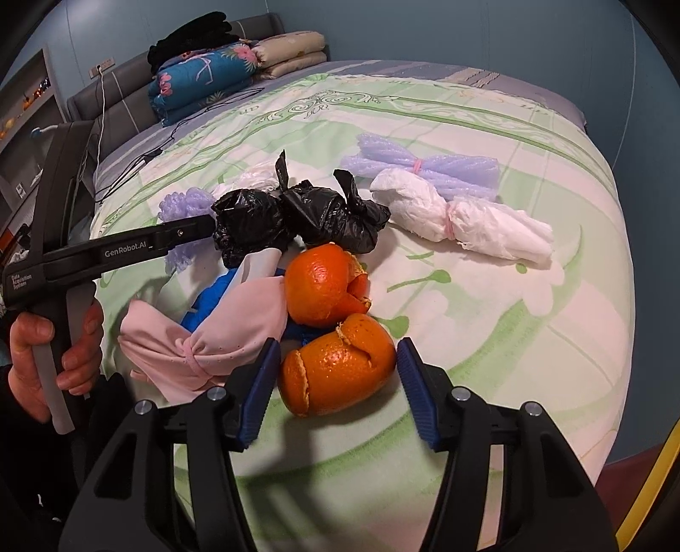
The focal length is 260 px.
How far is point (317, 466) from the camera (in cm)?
10.2
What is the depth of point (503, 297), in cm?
13.6
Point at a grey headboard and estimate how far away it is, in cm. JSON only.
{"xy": [143, 116], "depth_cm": 113.2}
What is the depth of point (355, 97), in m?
0.478
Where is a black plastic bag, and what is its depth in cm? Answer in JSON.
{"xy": [317, 213], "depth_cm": 15.8}
